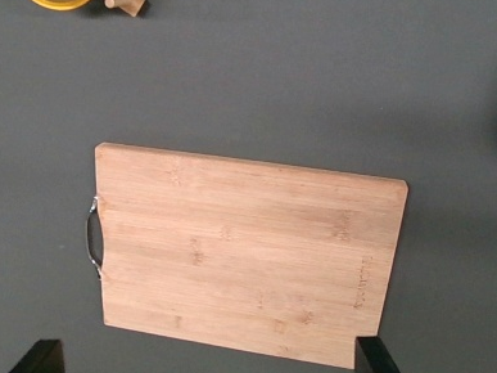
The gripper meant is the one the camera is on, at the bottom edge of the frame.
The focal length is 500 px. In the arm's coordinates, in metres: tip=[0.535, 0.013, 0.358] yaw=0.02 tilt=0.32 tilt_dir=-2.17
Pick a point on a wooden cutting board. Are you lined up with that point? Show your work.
Wooden cutting board: at (254, 256)
Spot straight below the gripper: (298, 121)
Gap right in the picture: about -0.046 m
Gap up in the picture: about -0.150 m
Picture right, in the arm's axes = (cos(yaw), sin(yaw)) = (cos(0.02), sin(0.02)) = (1.000, 0.020)
Picture up, in the arm's axes = (-sin(yaw), cos(yaw)) = (-0.020, 1.000)
Move = gap right * picture right + gap up * picture up = -0.046 * (1.000, 0.020) + (-0.150) * (-0.020, 1.000) = (-0.043, -0.151) m
Goal = tip + move = (0.535, 0.013) + (-0.043, -0.151) = (0.492, -0.138) m
Length of the move = sqrt((-0.043)^2 + (-0.151)^2) = 0.157 m
Lined up (within 0.02 m)? 0.157 >= 0.02, so no
